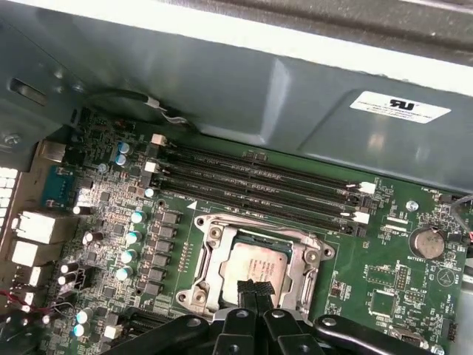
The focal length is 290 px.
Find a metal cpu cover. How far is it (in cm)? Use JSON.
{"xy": [222, 258], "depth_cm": 20.4}
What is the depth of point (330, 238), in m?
0.21
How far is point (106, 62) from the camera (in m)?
0.14
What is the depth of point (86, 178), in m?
0.22
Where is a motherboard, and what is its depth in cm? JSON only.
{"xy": [186, 214], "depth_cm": 21.5}
